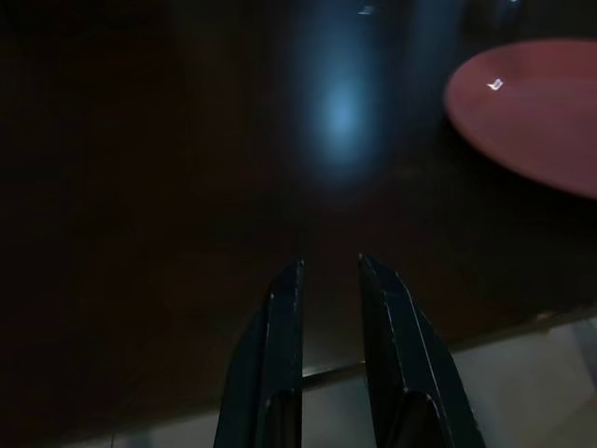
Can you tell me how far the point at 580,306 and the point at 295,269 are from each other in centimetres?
18.4

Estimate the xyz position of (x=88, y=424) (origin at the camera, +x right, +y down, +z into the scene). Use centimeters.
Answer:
(-9.8, 9.2, 17.2)

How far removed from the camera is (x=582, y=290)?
20.3cm

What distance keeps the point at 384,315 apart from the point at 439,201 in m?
0.18

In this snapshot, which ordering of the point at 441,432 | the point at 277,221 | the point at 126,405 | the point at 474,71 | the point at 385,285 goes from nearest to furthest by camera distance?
1. the point at 441,432
2. the point at 385,285
3. the point at 126,405
4. the point at 277,221
5. the point at 474,71

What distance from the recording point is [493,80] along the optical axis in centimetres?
32.1

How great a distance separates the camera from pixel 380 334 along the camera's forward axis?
3.18 inches

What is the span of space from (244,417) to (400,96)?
0.32 meters

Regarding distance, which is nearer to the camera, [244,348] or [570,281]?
[244,348]

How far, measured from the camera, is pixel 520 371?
0.66 metres

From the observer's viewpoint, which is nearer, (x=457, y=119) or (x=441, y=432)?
(x=441, y=432)

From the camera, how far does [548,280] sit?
20.6 centimetres

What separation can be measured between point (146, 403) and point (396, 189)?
19.1 centimetres

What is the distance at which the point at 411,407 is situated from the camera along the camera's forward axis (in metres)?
0.07

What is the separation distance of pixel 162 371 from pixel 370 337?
0.14 metres

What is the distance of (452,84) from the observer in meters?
0.30

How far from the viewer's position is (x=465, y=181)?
0.26 meters

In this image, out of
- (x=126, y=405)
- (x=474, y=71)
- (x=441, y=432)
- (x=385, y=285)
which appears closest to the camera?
(x=441, y=432)

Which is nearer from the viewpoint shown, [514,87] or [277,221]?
[277,221]

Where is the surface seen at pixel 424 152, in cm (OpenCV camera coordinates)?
(9.0, -5.2, 27.8)

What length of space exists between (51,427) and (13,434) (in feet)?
0.05

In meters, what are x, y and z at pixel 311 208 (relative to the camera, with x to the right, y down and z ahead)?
(0.006, -0.010, 0.250)

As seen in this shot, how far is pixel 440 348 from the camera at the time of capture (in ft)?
0.24
